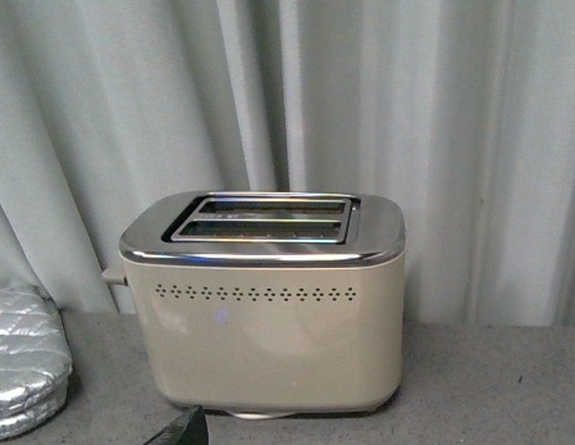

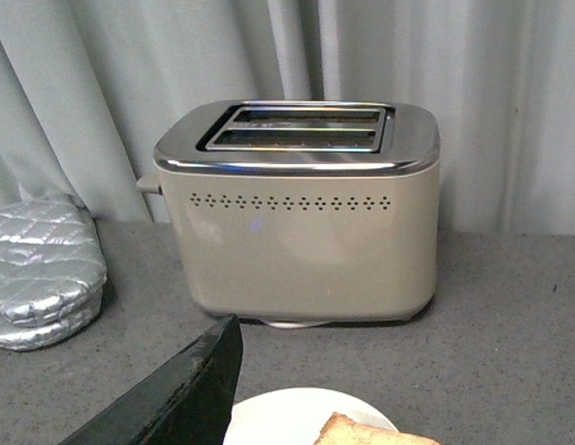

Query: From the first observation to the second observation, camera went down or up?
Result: down
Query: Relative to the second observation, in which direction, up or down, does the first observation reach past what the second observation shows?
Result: up
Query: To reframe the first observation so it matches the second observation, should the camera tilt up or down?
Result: down
